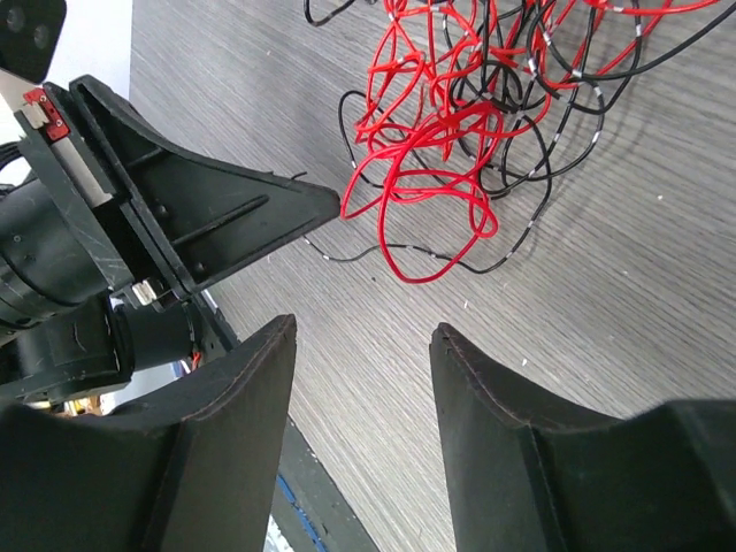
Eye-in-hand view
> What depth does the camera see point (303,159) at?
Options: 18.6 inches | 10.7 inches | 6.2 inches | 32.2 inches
10.7 inches
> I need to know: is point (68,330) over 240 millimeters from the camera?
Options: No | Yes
Yes
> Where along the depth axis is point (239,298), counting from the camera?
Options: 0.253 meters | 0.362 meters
0.362 meters
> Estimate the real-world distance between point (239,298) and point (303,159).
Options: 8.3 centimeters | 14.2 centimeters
14.2 centimeters
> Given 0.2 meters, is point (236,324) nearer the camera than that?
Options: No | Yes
No
